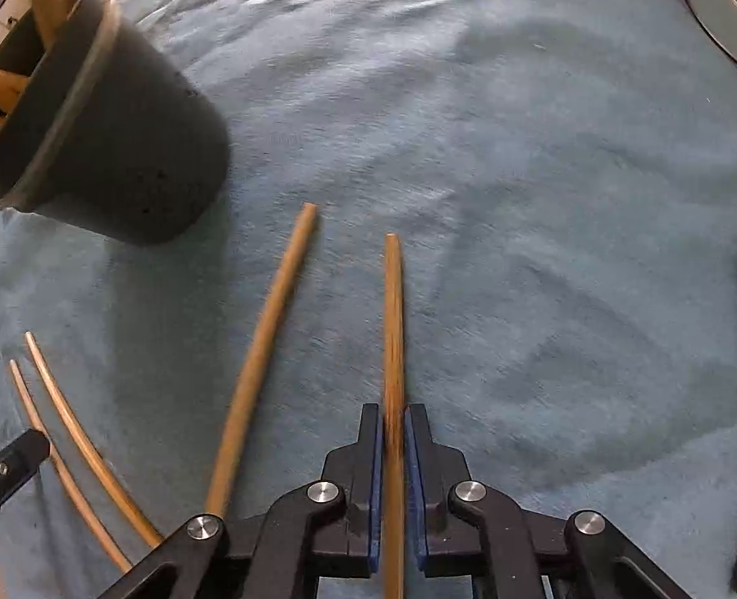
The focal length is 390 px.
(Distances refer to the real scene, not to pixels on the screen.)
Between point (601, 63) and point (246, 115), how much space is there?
15.6 cm

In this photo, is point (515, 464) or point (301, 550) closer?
point (301, 550)

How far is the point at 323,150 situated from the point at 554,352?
0.360 feet

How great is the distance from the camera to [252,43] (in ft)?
0.51

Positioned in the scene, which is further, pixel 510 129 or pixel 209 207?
pixel 209 207

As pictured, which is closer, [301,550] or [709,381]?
[301,550]

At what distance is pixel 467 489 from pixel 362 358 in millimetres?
61

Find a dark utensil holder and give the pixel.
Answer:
[123,145]

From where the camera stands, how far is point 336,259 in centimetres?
13.2

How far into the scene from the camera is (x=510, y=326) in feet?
0.39

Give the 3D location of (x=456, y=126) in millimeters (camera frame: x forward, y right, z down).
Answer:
(130, 32, -64)

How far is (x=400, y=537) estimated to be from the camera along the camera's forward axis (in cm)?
11.3

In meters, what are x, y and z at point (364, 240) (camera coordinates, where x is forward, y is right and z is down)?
(0.131, -0.002, -0.020)

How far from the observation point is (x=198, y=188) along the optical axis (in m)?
0.13

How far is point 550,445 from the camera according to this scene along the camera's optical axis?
0.11 metres

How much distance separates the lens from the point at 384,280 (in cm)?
12.6

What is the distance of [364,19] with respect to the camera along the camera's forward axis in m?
0.14
